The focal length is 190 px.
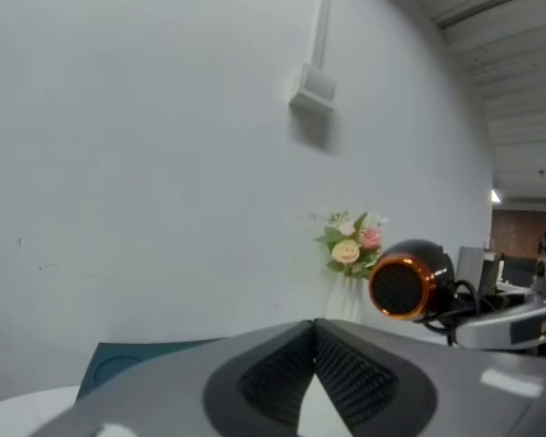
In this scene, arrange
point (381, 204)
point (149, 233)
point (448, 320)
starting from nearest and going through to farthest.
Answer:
point (448, 320) < point (149, 233) < point (381, 204)

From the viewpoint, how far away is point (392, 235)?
48.0 centimetres

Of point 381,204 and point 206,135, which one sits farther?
point 381,204

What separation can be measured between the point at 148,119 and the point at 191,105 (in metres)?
0.076

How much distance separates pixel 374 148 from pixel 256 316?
49.3cm

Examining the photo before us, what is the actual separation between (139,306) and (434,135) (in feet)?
3.355

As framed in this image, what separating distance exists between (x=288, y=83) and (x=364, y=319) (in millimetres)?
612

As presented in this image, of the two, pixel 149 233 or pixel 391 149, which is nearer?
pixel 149 233

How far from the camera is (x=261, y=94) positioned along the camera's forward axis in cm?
34.5

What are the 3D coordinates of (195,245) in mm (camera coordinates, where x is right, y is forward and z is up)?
(-130, 314, -43)

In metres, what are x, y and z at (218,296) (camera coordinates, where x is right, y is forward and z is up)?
(-0.100, 0.325, -0.136)

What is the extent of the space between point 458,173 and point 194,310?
3.779ft

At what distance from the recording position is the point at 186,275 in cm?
30.9

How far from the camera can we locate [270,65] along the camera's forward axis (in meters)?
0.347

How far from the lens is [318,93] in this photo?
33.8cm

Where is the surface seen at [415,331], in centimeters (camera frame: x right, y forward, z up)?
(54.6, 55.2, -44.8)

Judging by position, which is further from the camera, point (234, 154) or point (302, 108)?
point (302, 108)

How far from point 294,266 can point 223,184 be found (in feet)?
0.680

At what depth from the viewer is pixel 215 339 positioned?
32.0 centimetres

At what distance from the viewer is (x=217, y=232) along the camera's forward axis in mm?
326

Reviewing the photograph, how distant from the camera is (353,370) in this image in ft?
0.191

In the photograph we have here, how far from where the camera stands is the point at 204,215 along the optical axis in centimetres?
31.9

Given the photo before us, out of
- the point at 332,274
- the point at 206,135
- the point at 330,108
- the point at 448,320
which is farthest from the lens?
the point at 332,274
